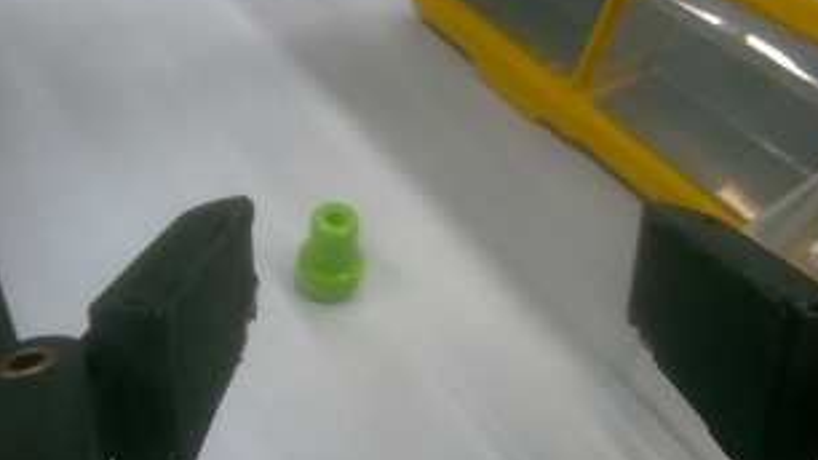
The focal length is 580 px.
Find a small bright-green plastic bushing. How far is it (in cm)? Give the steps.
Pixel: (330, 266)
Edge pixels: (300, 252), (359, 252)
Apparent span = 359 - 300 = 59 px
Actual span: about 2.2 cm
Depth = focal length * actual span / apparent span = 580 * 2.2 / 59 = 21.6 cm
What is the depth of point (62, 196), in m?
0.25
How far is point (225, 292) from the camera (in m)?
0.08
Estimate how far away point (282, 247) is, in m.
0.24
